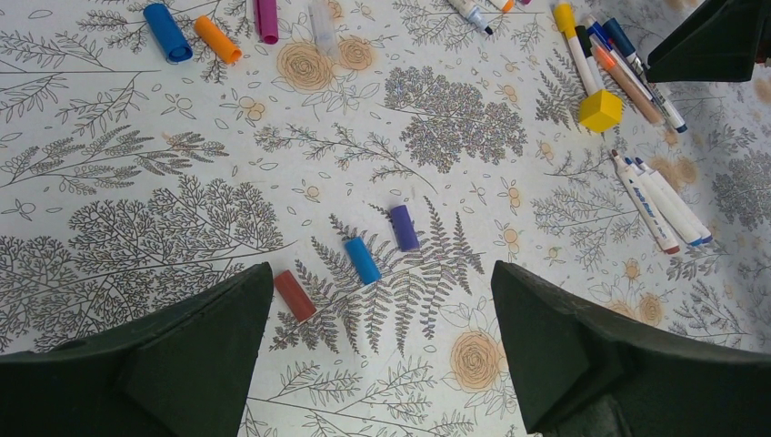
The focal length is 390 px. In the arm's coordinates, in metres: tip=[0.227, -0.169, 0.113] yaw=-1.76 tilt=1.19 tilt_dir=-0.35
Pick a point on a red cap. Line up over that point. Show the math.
Red cap: pixel (290, 290)
Going straight down, the gripper lands at: (321, 297)
Offset right in the image ≈ -0.020 m
Offset up in the image ≈ 0.002 m
Image right, in the arm's axes = (cos(yaw), sin(yaw)) = (cos(-1.76), sin(-1.76)) = (-0.188, -0.982)
Image up, in the arm's axes = (-sin(yaw), cos(yaw)) = (0.982, -0.188)
Move = offset right * image right + offset up * image up = -0.020 * (-0.188, -0.982) + 0.002 * (0.982, -0.188) = (0.006, 0.019) m
Target = tip + move = (0.227, -0.169) + (0.006, 0.019) = (0.233, -0.150) m
Distance to move = sqrt(0.006^2 + 0.019^2) = 0.01992 m
Lined up to begin with (within 0.02 m)? 0.01992 < 0.02, so yes
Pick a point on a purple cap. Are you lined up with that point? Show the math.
Purple cap: pixel (400, 214)
Going straight down, the gripper lands at: (321, 297)
Offset right in the image ≈ 0.049 m
Offset up in the image ≈ 0.056 m
Image right, in the arm's axes = (cos(yaw), sin(yaw)) = (cos(-1.76), sin(-1.76)) = (-0.188, -0.982)
Image up, in the arm's axes = (-sin(yaw), cos(yaw)) = (0.982, -0.188)
Move = offset right * image right + offset up * image up = 0.049 * (-0.188, -0.982) + 0.056 * (0.982, -0.188) = (0.046, -0.059) m
Target = tip + move = (0.227, -0.169) + (0.046, -0.059) = (0.273, -0.228) m
Distance to move = sqrt(0.046^2 + (-0.059)^2) = 0.075 m
Lined up (within 0.02 m)? 0.075 >= 0.02, so no
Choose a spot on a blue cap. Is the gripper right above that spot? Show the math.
Blue cap: pixel (357, 250)
Going straight down, the gripper lands at: (321, 297)
Offset right in the image ≈ 0.020 m
Offset up in the image ≈ 0.028 m
Image right, in the arm's axes = (cos(yaw), sin(yaw)) = (cos(-1.76), sin(-1.76)) = (-0.188, -0.982)
Image up, in the arm's axes = (-sin(yaw), cos(yaw)) = (0.982, -0.188)
Move = offset right * image right + offset up * image up = 0.020 * (-0.188, -0.982) + 0.028 * (0.982, -0.188) = (0.024, -0.025) m
Target = tip + move = (0.227, -0.169) + (0.024, -0.025) = (0.251, -0.194) m
Distance to move = sqrt(0.024^2 + (-0.025)^2) = 0.035 m
Lined up (within 0.02 m)? 0.035 >= 0.02, so no
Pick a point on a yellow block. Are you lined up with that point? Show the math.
Yellow block: pixel (601, 105)
Going straight down, the gripper lands at: (321, 297)
Offset right in the image ≈ 0.238 m
Offset up in the image ≈ 0.174 m
Image right, in the arm's axes = (cos(yaw), sin(yaw)) = (cos(-1.76), sin(-1.76)) = (-0.188, -0.982)
Image up, in the arm's axes = (-sin(yaw), cos(yaw)) = (0.982, -0.188)
Move = offset right * image right + offset up * image up = 0.238 * (-0.188, -0.982) + 0.174 * (0.982, -0.188) = (0.126, -0.266) m
Target = tip + move = (0.227, -0.169) + (0.126, -0.266) = (0.353, -0.435) m
Distance to move = sqrt(0.126^2 + (-0.266)^2) = 0.294 m
Lined up (within 0.02 m)? 0.294 >= 0.02, so no
